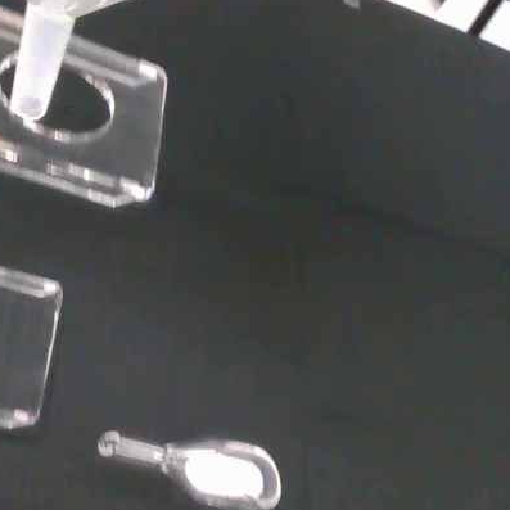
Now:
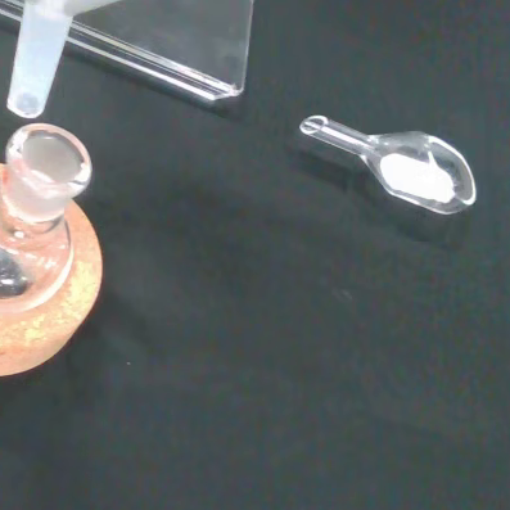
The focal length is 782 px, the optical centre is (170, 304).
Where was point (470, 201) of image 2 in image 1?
[274, 499]
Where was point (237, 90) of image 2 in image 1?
[32, 416]
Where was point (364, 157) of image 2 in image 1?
[163, 467]
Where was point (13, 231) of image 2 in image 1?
out of view
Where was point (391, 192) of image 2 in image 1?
[194, 498]
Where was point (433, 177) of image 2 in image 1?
[236, 479]
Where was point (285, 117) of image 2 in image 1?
[87, 433]
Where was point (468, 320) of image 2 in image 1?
out of view
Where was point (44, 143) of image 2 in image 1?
out of view
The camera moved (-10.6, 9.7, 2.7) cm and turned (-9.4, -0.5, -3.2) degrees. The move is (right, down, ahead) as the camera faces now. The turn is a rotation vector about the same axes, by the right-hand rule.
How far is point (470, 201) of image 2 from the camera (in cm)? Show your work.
Match in image 1: (274, 499)
Lens distortion: small
With the camera's turn undone = (274, 499) rotated by (9.4, 0.5, 3.2) degrees = (271, 373)
Parallax in x = 271 - 470 = -199 px
Pixels from centre = 271 - 170 = 101 px
Depth = (focal length * move right - pixels from centre * move ahead) / parallax = (782 * (-10.6) - 101 * 2.7) / (-199) = (-8289.2 - 272.7) / (-199) = -8561.9 / (-199) = 43.0 cm
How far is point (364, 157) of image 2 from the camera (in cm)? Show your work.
Match in image 1: (163, 467)
Lens distortion: small
With the camera's turn undone = (163, 467) rotated by (9.4, 0.5, 3.2) degrees = (165, 336)
Parallax in x = 165 - 364 = -199 px
Pixels from centre = 165 - 170 = -5 px
Depth = (focal length * move right - pixels from centre * move ahead) / parallax = (782 * (-10.6) - (-5) * 2.7) / (-199) = (-8289.2 - (-13.5)) / (-199) = -8275.7 / (-199) = 41.6 cm
